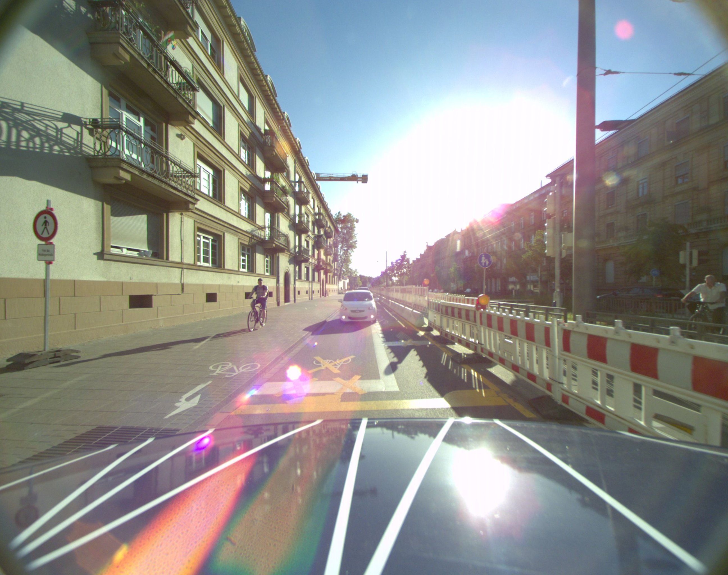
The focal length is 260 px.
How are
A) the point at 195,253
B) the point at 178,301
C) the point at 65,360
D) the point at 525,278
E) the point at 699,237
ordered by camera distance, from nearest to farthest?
1. the point at 65,360
2. the point at 178,301
3. the point at 195,253
4. the point at 699,237
5. the point at 525,278

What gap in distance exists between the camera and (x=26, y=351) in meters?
5.33

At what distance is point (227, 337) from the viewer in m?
8.19

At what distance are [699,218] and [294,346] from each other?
114 ft

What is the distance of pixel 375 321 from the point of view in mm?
12306

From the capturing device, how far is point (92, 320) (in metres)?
6.63

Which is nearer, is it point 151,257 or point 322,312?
point 151,257

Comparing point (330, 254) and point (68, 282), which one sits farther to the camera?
point (330, 254)

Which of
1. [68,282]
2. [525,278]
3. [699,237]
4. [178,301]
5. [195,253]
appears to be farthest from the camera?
[525,278]

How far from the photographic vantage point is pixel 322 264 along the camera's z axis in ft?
118

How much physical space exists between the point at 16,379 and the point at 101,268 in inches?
141

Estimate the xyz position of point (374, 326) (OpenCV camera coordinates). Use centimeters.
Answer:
(40, 157, 1124)

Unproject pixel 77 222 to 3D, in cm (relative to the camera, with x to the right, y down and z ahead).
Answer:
(-709, -166, 630)

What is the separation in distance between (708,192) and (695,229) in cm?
314

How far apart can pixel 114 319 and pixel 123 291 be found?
84 centimetres

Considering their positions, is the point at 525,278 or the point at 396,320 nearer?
the point at 396,320

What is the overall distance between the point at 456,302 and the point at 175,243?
457 inches

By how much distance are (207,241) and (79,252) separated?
18.5 feet

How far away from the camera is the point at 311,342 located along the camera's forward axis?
8.25 metres

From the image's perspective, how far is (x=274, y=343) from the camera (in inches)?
296

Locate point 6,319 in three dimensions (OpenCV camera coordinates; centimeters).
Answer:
(-707, 57, 503)

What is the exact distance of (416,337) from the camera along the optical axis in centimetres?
835

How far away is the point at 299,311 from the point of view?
1707cm
